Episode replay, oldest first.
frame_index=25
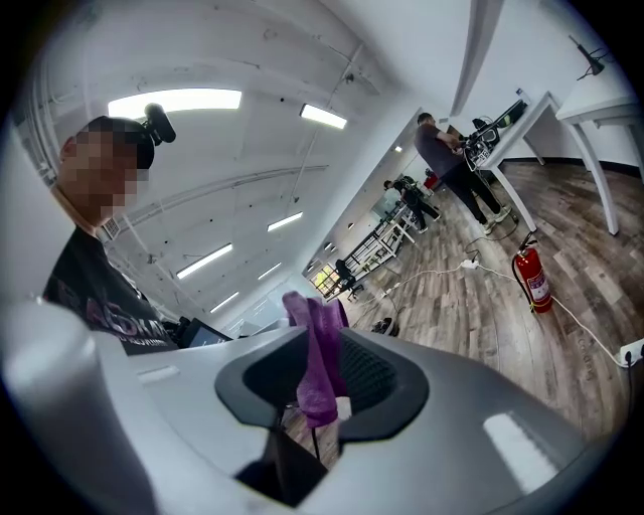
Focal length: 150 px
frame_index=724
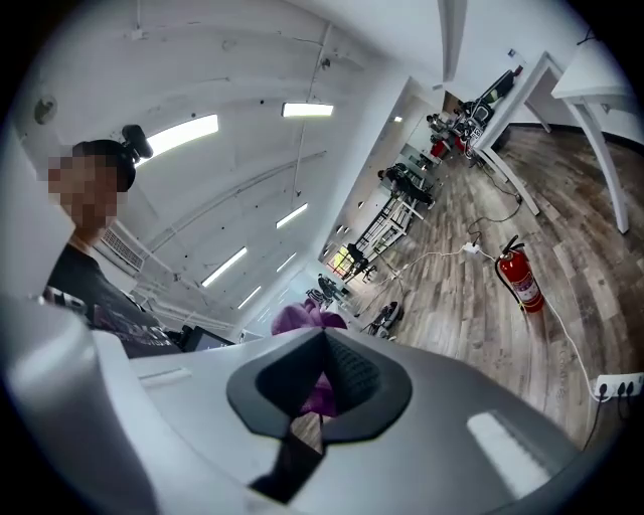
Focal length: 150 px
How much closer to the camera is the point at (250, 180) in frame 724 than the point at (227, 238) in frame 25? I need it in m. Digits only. 1.0
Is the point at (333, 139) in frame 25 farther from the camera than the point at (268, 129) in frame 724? Yes.
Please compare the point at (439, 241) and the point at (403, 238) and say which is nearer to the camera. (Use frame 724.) point at (439, 241)
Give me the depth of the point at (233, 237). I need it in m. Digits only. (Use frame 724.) 3.7
